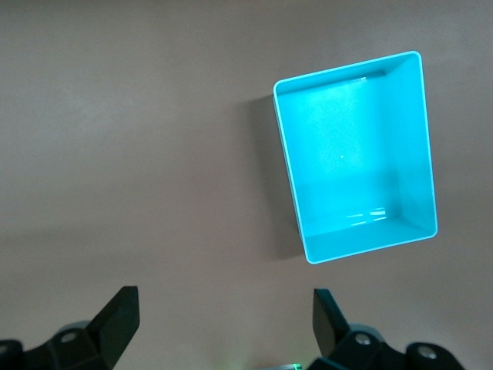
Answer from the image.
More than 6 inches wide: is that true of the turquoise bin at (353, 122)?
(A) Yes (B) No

(A)

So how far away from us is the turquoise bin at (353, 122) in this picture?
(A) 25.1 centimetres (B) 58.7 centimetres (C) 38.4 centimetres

(B)

